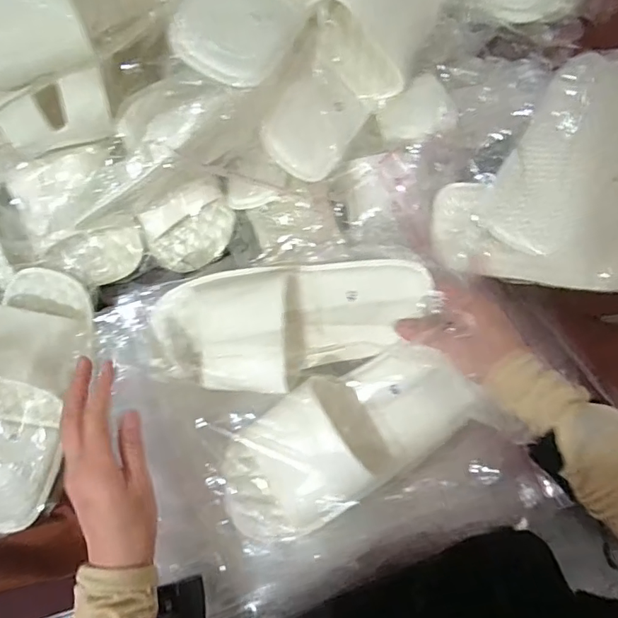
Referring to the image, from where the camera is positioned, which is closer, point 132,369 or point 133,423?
point 133,423

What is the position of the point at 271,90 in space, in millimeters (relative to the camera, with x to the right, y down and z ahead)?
(-36, -205, 464)

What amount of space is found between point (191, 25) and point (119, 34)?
91 millimetres

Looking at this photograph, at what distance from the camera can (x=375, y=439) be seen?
0.443m

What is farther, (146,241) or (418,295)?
(146,241)

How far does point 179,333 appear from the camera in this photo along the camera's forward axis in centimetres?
47.2

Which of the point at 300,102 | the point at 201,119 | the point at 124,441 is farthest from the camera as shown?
the point at 300,102

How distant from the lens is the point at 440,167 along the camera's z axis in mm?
487

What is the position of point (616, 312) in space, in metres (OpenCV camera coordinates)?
(0.320, 0.005, 0.517)

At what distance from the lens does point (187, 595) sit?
1.213ft

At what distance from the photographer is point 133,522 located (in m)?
0.350

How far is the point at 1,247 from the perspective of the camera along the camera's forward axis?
51.5 cm

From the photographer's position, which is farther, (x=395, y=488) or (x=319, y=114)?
(x=319, y=114)

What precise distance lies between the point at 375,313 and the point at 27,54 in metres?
0.370

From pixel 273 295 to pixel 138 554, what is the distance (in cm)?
23.4

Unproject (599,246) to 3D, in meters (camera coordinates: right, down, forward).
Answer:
(0.300, -0.064, 0.516)

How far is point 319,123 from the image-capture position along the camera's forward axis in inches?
18.95

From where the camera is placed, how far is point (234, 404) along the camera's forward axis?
46.1 centimetres

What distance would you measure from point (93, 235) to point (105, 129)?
0.381ft

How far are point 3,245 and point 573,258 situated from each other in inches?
23.46

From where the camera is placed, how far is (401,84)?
1.682 ft

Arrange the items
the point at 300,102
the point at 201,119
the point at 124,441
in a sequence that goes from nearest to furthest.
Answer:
the point at 124,441
the point at 201,119
the point at 300,102

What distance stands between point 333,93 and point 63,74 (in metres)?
0.249
